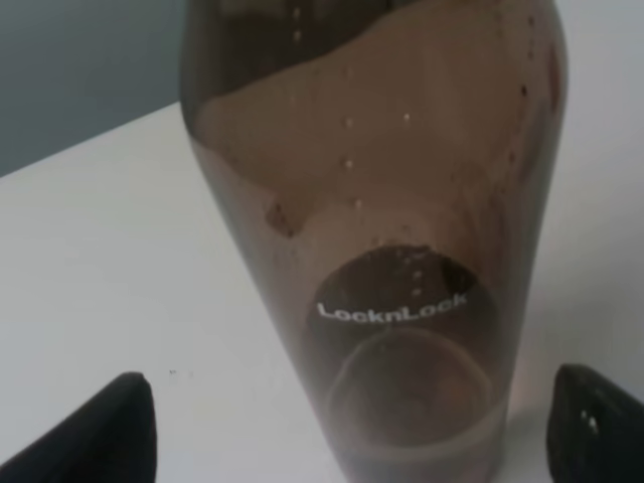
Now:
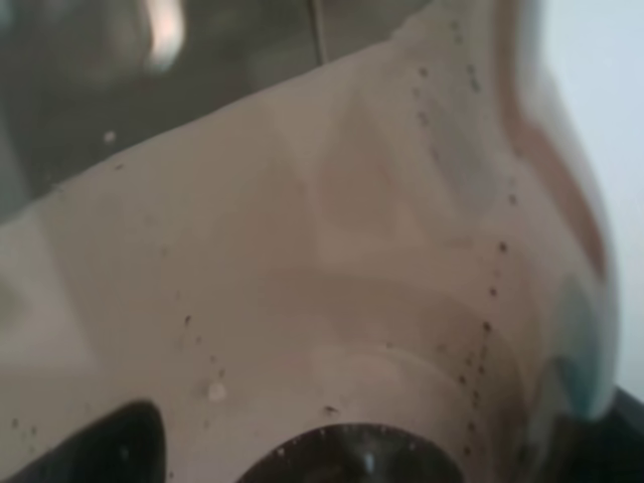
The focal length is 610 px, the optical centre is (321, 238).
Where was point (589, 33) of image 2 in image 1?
out of view
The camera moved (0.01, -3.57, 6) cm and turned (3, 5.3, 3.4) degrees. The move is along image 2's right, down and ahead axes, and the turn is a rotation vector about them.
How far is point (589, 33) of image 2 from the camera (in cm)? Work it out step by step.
In image 1: out of view, so can't triangulate
Depth: about 33.4 cm
